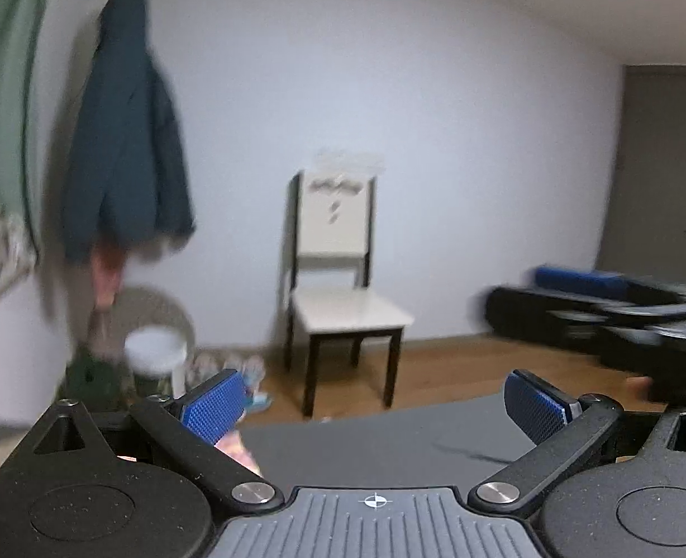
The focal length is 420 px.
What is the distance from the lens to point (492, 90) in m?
1.87

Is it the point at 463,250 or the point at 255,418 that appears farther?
the point at 463,250

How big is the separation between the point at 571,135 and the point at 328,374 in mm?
1930

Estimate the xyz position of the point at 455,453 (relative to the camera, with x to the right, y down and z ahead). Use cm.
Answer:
(22.3, 35.6, 78.2)

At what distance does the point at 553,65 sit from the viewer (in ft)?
6.32

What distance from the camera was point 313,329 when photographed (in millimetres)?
1469

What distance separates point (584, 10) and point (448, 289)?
1652mm

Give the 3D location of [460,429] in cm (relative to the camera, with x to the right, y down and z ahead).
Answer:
(25.4, 33.5, 86.3)

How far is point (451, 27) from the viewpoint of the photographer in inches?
66.83

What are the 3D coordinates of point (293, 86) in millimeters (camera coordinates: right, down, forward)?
(-213, -784, 1591)

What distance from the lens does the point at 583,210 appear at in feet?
7.61

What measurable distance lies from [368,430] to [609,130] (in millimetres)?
2508

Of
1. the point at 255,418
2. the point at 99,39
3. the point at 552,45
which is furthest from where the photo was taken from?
the point at 552,45

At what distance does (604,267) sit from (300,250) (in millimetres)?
2022

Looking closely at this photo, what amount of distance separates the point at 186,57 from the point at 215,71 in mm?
140

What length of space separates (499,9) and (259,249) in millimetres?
1701

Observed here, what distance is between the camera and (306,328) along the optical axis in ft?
4.84

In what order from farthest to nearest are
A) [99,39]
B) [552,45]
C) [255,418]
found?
[552,45]
[255,418]
[99,39]

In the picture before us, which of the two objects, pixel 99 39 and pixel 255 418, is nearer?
pixel 99 39

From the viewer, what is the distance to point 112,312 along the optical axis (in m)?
1.58

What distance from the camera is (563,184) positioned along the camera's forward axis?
7.237ft

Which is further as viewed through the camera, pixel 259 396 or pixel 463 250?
pixel 463 250

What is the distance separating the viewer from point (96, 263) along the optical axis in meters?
1.25
